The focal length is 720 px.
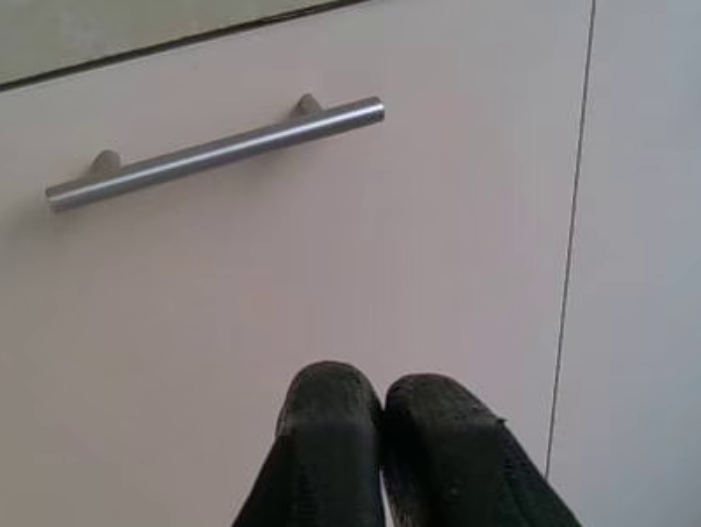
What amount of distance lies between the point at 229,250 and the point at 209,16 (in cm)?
11.1

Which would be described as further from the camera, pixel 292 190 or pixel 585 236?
pixel 585 236

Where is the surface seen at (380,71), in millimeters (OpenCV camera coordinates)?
(13, -86, 331)

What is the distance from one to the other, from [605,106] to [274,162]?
0.183m

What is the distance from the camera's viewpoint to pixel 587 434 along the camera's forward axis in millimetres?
563

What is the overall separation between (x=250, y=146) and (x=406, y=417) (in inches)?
9.62

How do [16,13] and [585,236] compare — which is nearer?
[16,13]

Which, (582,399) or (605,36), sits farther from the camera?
(582,399)

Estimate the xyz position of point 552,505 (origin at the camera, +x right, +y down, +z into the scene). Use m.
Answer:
(0.019, 0.022, 0.065)

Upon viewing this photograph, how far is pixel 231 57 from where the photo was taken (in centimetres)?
30.2

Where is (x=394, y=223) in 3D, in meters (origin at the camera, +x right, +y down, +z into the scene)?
(0.023, -0.020, 0.382)

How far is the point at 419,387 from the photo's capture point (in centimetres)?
8.8

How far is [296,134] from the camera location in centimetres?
31.5

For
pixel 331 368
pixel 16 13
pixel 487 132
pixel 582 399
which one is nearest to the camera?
pixel 331 368

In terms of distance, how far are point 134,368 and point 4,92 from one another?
156mm

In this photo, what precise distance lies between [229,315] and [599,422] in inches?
13.14

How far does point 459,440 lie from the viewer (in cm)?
7.3

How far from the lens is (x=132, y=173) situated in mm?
301

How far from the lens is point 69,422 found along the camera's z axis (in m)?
0.385

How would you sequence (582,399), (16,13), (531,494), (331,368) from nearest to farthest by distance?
(531,494)
(331,368)
(16,13)
(582,399)

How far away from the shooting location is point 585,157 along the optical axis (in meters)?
0.406

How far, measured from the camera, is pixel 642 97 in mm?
396
